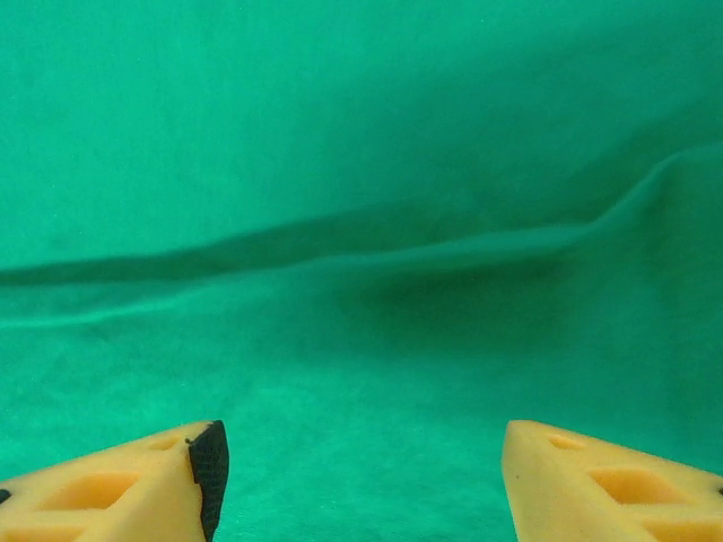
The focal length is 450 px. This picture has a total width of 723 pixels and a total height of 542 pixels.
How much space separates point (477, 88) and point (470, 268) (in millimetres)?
55

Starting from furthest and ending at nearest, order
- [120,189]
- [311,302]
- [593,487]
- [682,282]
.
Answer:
[120,189] → [311,302] → [682,282] → [593,487]

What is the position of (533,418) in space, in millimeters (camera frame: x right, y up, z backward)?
(48, -40, -124)

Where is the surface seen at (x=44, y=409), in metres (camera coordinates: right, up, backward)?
(-0.122, -0.051, -0.169)

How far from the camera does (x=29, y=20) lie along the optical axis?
18.8cm

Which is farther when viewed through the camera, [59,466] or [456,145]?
[456,145]

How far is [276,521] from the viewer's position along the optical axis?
14.2 centimetres

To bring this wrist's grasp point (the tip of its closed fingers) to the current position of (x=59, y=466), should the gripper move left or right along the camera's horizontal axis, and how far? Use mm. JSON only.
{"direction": "left", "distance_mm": 50}

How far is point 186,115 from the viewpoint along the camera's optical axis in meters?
0.164

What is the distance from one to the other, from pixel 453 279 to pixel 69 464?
0.101 meters

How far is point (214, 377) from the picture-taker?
15.2 centimetres

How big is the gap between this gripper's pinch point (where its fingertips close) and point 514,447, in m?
0.030

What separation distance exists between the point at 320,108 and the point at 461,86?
0.047 m

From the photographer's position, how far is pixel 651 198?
0.392 feet

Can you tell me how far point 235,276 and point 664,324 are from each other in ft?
0.427

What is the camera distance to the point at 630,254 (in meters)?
0.120

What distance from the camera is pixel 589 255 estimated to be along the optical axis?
123 millimetres

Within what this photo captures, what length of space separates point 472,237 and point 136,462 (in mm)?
101

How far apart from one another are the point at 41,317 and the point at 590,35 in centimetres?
21.7

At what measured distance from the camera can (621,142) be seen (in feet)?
0.402

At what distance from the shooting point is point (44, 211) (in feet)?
0.590

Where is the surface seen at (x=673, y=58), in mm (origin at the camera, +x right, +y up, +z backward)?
(85, 60, -120)

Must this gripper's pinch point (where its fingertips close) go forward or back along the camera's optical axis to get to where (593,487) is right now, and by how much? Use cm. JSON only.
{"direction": "back", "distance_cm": 2.9}

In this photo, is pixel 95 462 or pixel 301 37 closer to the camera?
pixel 95 462

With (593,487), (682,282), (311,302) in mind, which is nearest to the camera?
(593,487)

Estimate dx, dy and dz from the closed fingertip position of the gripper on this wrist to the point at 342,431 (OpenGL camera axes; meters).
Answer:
(-0.007, -0.013, -0.045)

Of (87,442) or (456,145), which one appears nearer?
(456,145)
